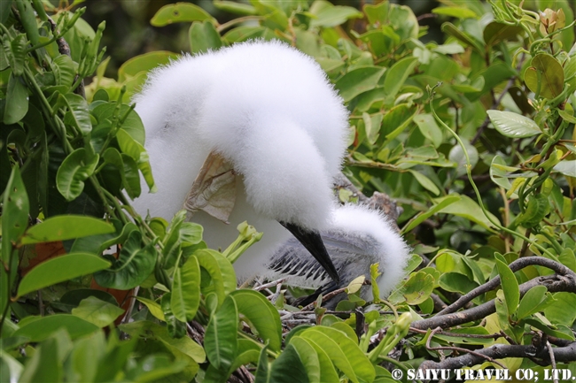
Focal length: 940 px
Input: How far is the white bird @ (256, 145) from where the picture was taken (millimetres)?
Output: 946 mm.
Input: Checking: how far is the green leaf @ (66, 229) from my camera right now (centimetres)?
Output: 69.2 cm.
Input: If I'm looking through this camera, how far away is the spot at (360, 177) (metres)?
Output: 1.350 m.
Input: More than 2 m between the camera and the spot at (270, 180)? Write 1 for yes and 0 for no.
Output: 0
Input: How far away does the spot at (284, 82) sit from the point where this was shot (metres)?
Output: 0.997 m.
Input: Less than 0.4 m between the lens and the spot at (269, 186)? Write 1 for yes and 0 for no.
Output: 0
